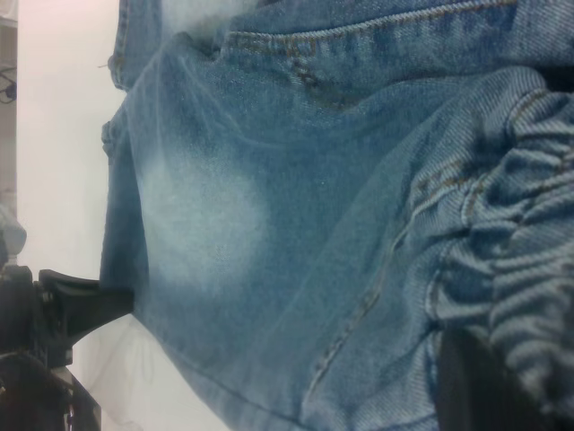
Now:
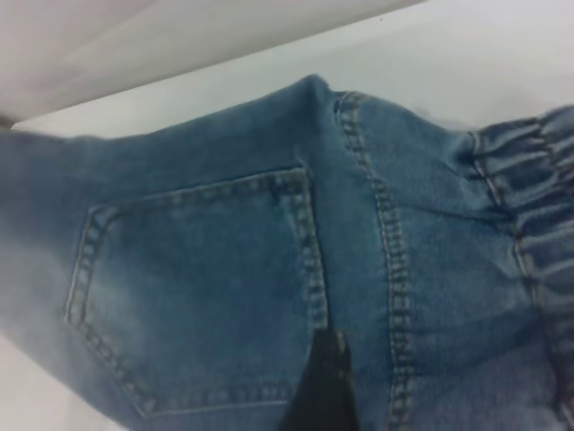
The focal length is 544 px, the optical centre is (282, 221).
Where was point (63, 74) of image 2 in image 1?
out of view
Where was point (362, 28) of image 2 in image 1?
out of view
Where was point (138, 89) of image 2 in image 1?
out of view
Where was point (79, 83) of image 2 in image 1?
out of view
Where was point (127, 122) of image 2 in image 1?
out of view
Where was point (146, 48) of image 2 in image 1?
out of view
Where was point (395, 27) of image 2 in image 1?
out of view
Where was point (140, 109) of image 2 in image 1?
out of view
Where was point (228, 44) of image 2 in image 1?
out of view
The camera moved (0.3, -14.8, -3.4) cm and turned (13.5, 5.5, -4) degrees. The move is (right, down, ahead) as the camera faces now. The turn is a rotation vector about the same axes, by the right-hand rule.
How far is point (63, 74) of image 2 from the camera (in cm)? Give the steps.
In image 1: out of view, so can't triangulate
Depth ≈ 72.3 cm
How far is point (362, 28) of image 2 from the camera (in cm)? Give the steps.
In image 1: out of view, so can't triangulate
Depth ≈ 36.0 cm
